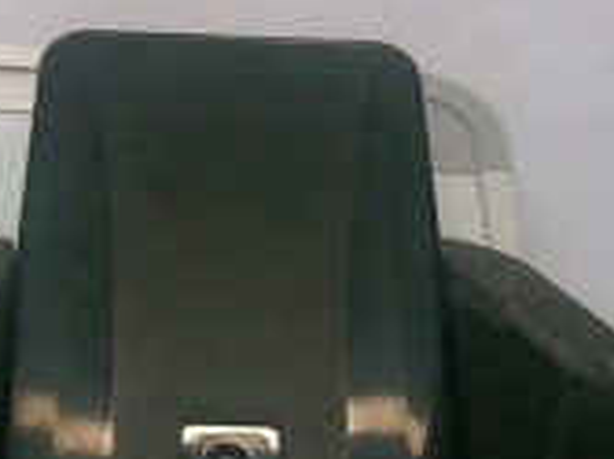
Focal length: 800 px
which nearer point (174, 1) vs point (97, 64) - Point (97, 64)
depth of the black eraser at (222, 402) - 77mm
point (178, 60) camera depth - 96mm
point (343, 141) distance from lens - 94mm
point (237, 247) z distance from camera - 85mm
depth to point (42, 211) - 84mm
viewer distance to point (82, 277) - 81mm
